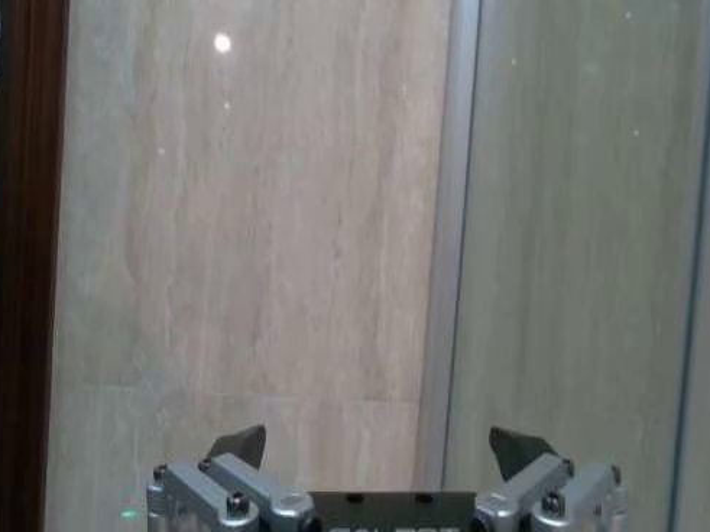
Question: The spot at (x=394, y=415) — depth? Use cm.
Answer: 67.1

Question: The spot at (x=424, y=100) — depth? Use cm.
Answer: 67.7

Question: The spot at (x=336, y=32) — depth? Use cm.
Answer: 65.1

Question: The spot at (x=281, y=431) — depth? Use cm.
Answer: 63.9

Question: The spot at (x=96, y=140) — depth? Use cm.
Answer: 59.1

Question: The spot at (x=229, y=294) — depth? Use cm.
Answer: 62.4

